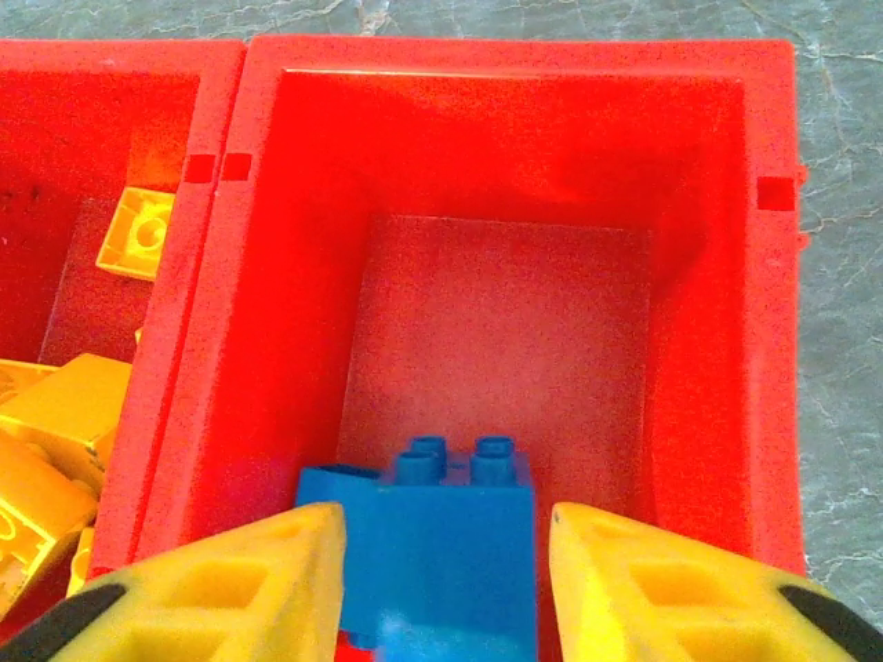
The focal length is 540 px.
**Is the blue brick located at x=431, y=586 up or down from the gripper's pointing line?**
down

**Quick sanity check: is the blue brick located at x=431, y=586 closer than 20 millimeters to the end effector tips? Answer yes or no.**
no

